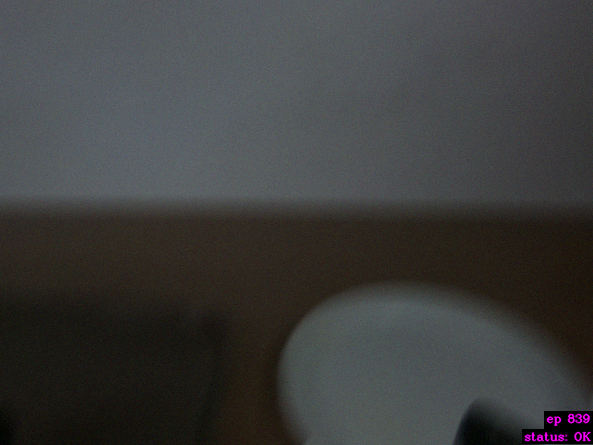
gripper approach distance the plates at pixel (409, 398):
0.179 meters
